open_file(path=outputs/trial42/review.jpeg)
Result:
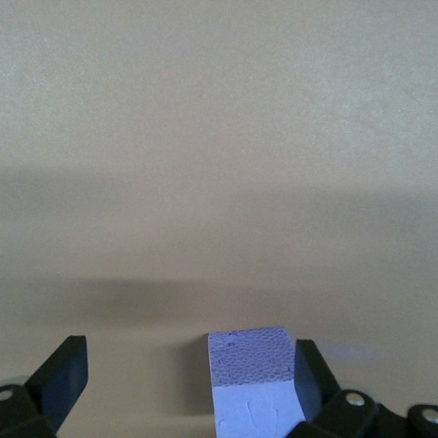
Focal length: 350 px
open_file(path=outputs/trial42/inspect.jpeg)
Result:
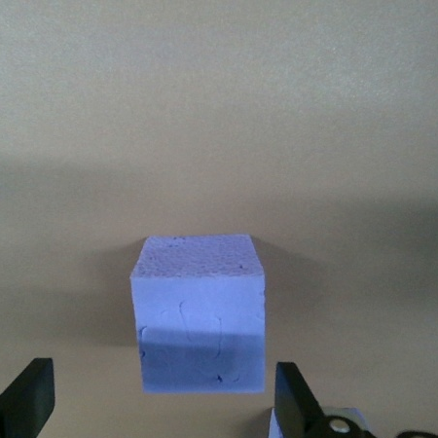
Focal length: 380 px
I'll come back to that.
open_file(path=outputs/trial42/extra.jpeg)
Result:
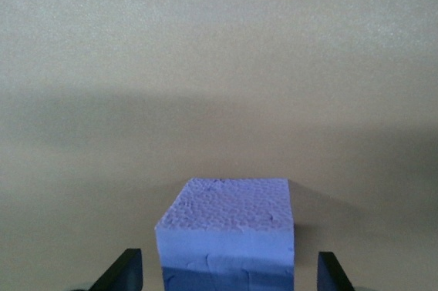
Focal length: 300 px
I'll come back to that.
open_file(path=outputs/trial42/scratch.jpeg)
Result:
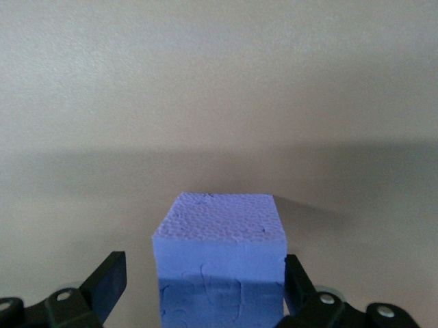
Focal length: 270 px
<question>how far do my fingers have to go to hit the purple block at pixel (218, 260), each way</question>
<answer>The move is 9 millimetres to the right, 26 millimetres up and 47 millimetres back.</answer>
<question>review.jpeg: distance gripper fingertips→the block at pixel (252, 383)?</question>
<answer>Around 65 millimetres to the block at pixel (252, 383).</answer>
